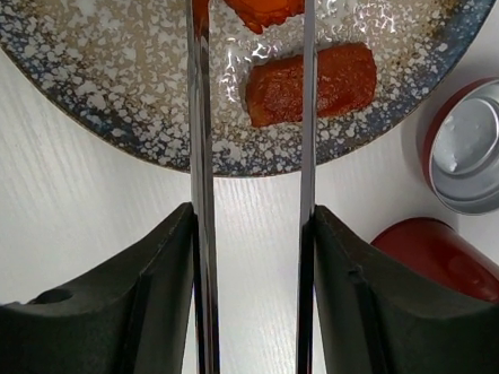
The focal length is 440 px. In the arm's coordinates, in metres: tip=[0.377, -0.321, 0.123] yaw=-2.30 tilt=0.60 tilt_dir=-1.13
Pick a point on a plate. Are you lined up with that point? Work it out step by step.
Plate: pixel (87, 19)
Going straight down, the gripper lands at: (211, 139)
Offset right in the picture ≈ -0.057 m
Offset up in the picture ≈ 0.061 m
Picture right, in the arm's axes = (cos(yaw), sin(yaw)) = (cos(-2.30), sin(-2.30)) = (-0.666, -0.746)
Picture up, in the arm's axes = (-sin(yaw), cos(yaw)) = (0.746, -0.666)
Move = offset right × picture right + offset up × picture up = -0.057 × (-0.666, -0.746) + 0.061 × (0.746, -0.666) = (0.083, 0.002) m
Goal = tip + move = (0.377, -0.321) + (0.083, 0.002) = (0.460, -0.319) m
Length of the move = √(0.083² + 0.002²) = 0.083 m
Lined up (within 0.02 m)? 0.083 ≥ 0.02, so no
